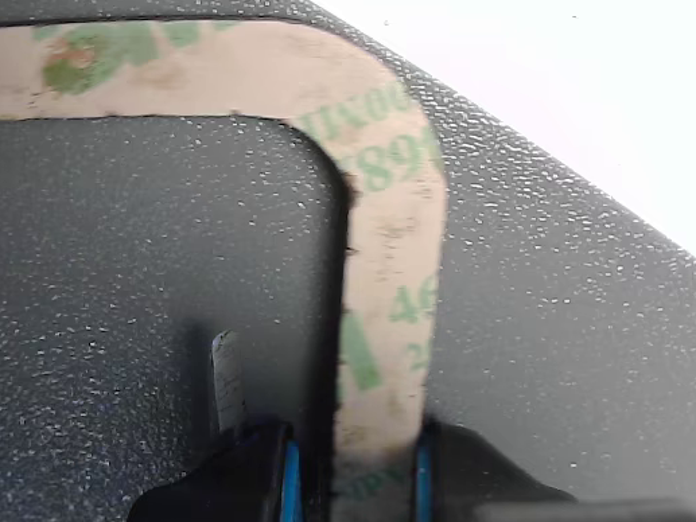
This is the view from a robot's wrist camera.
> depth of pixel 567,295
12 cm
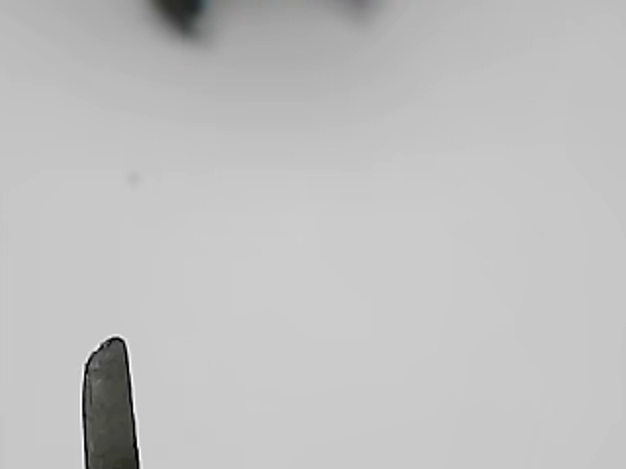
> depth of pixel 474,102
42 cm
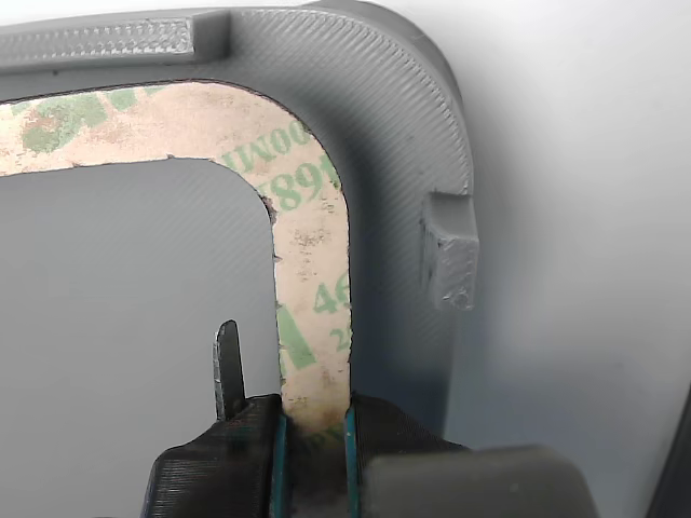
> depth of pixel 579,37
16 cm
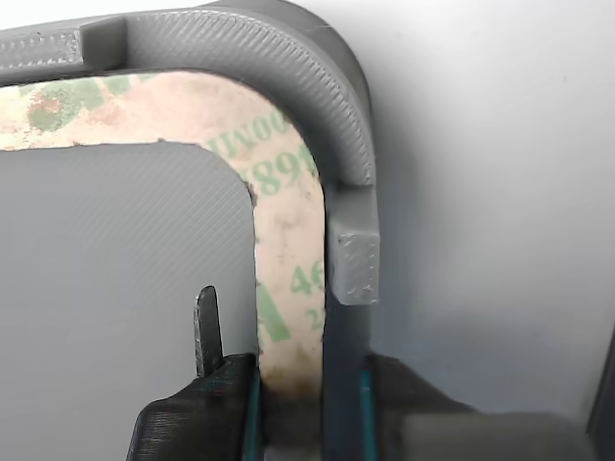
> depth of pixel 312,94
11 cm
